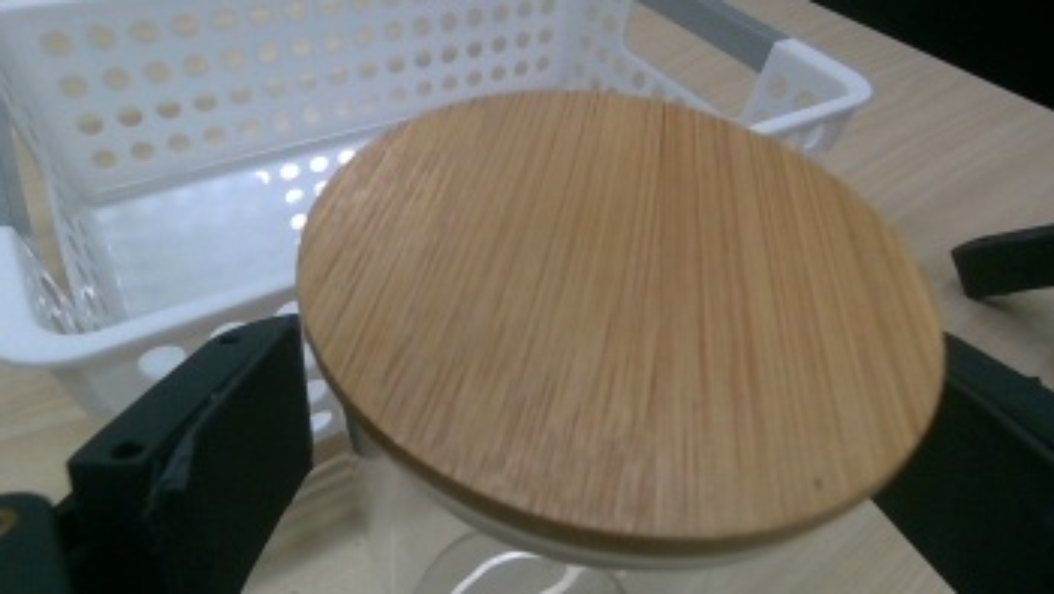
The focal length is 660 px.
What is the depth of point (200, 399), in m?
0.07
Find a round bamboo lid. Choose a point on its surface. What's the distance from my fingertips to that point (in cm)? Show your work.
Where the fingertips would meet: pixel (564, 348), depth ~ 11.4 cm
Round bamboo lid: pixel (618, 318), depth ~ 5.7 cm
Forward = object depth - fingertip depth = 5.7 - 11.4 = -5.7 cm
Right of the fingertips ~ 0.0 cm
Down from the fingertips ~ -0.6 cm
Straight-line distance = sqrt(forward**2 + right**2 + down**2) = sqrt((-5.7)**2 + 0.0**2 + (-0.6)**2) = 5.7 cm
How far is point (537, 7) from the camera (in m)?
0.32
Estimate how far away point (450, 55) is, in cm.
31.3
